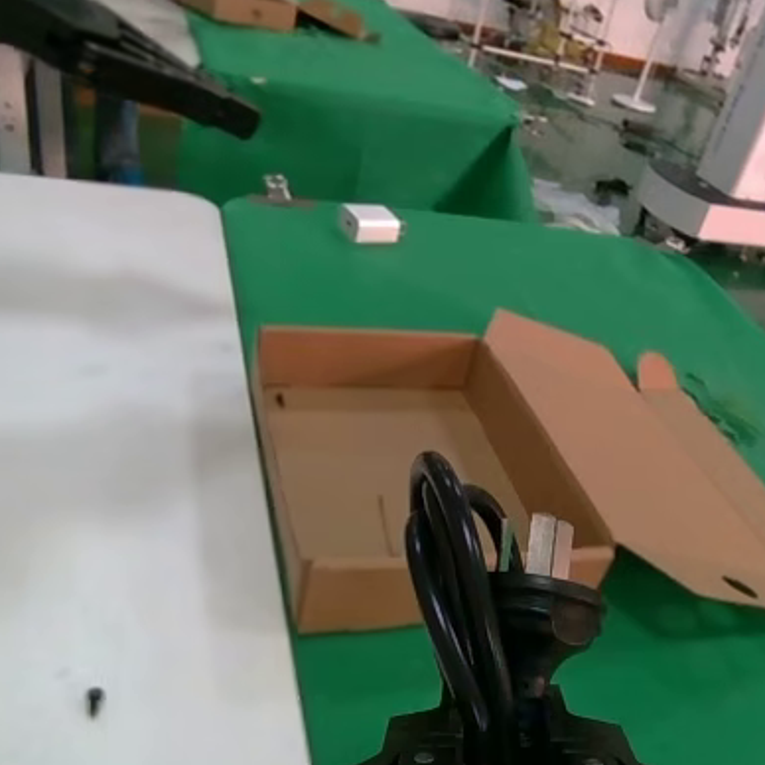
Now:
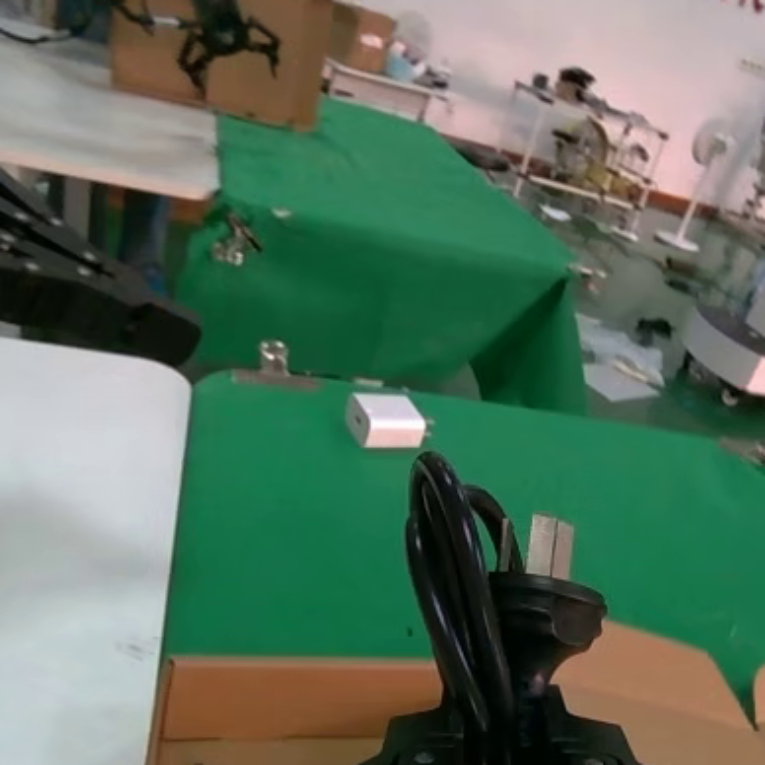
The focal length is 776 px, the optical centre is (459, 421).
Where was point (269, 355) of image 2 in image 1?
[272, 185]
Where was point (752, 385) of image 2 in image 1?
[703, 232]
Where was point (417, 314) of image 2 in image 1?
[384, 166]
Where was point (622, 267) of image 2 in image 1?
[580, 133]
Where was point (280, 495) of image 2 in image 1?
[300, 271]
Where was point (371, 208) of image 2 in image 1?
[335, 73]
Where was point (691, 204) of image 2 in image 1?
[646, 63]
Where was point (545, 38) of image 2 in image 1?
out of view
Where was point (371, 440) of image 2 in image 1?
[360, 237]
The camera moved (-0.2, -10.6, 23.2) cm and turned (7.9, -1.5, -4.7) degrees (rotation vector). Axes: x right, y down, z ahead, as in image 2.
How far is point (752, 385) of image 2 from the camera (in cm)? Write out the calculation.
Same point in image 1: (703, 232)
Lens distortion: small
Without the rotation = (703, 232) rotated by (-7.9, 1.5, 4.7) degrees = (730, 362)
Parallax in y = 362 − 385 = -23 px
Pixels from centre = 362 − 421 = -59 px
Depth = (focal length × move down − pixels from centre × move ahead) / parallax = (776 × (-10.6) − (-59) × 23.2) / (-23) = (-8225.6 − (-1368.8)) / (-23) = -6856.8 / (-23) = 298.1 cm
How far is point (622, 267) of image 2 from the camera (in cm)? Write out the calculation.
Same point in image 1: (580, 133)
Lens distortion: small
Without the rotation = (580, 133) rotated by (-7.9, 1.5, 4.7) degrees = (614, 259)
Parallax in x = 614 − 622 = -8 px, too small to triangulate
Depth ≈ 471.1 cm
